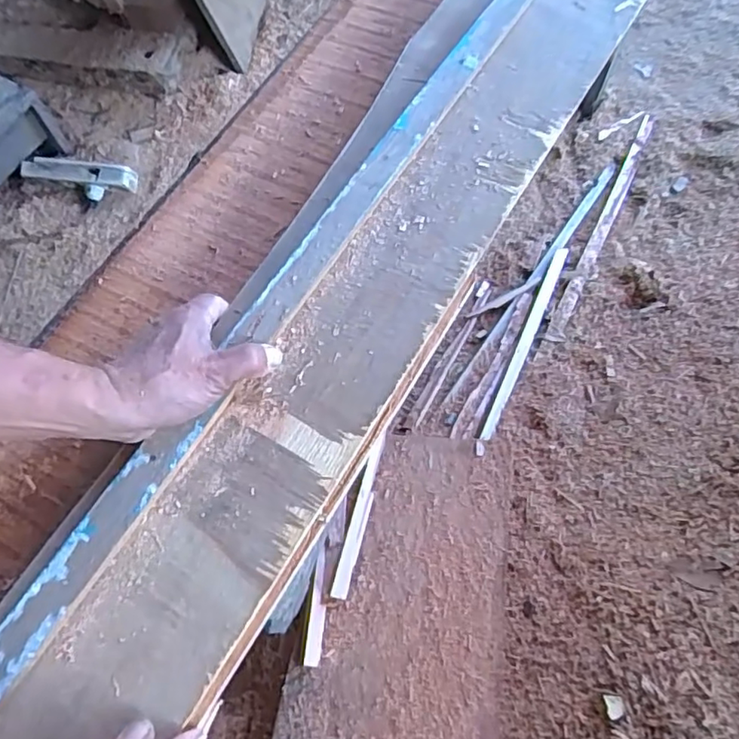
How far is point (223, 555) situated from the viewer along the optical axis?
382 mm

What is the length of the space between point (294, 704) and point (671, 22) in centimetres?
153.9

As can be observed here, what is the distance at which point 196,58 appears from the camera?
4.240ft

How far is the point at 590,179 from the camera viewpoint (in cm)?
115.1

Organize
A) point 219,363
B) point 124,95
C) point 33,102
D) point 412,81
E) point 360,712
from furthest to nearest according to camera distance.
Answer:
point 124,95 → point 33,102 → point 360,712 → point 412,81 → point 219,363

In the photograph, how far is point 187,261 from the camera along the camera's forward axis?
51.8 cm

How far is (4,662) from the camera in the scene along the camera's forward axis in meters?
0.347

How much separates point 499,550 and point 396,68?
1.901 feet

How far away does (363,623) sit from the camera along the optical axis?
731mm

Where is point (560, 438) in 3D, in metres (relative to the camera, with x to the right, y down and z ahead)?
(0.281, 0.102, 0.850)

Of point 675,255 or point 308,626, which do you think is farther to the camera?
point 675,255

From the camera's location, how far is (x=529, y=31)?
578 millimetres

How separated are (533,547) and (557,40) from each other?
23.05 inches

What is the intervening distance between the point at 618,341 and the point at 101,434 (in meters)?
0.822

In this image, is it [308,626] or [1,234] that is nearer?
[308,626]

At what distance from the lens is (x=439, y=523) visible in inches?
31.00

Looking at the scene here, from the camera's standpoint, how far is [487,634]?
69.5cm

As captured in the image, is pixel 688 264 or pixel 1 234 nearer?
pixel 688 264

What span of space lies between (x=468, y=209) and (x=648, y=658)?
0.507 metres

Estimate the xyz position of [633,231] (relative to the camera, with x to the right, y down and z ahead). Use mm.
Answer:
(499, -262, 1092)

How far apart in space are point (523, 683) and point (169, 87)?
1.281m

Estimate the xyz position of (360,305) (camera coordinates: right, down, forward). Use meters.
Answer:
(-0.007, -0.050, 0.449)

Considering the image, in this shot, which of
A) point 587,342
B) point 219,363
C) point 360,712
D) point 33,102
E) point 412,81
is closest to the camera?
point 219,363
